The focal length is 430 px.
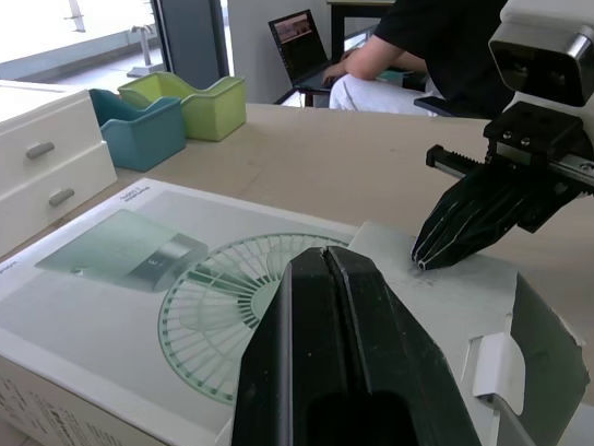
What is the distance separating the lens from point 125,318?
188mm

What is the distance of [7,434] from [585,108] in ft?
1.10

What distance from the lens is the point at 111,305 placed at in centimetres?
19.4

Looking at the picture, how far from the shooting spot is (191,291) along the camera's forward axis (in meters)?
0.20

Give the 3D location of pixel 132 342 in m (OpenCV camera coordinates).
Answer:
(-0.068, 0.049, 0.176)

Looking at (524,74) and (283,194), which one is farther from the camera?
(283,194)

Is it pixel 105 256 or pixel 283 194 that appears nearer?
pixel 105 256

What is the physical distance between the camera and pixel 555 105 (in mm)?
201

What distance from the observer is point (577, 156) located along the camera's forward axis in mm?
200

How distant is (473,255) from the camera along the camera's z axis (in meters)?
0.21

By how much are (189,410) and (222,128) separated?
18.74 inches

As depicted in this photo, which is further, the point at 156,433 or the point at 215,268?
the point at 215,268

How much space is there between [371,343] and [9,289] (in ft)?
0.68

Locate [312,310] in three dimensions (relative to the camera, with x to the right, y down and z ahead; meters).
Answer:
(0.002, 0.014, 0.066)

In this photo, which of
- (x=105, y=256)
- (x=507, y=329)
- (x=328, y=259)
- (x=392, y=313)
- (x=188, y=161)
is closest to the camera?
(x=392, y=313)

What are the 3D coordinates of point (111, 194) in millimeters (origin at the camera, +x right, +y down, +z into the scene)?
(-193, -30, 450)

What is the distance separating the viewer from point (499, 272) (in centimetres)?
20.4

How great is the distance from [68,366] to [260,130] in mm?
497

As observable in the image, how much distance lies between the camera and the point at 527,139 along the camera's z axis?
0.667 feet

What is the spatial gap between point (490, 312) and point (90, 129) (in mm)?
402

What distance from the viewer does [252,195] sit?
45.6 cm

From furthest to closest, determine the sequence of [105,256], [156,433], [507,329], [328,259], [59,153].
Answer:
[59,153] > [105,256] > [507,329] > [156,433] > [328,259]

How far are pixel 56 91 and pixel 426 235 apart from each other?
413 mm
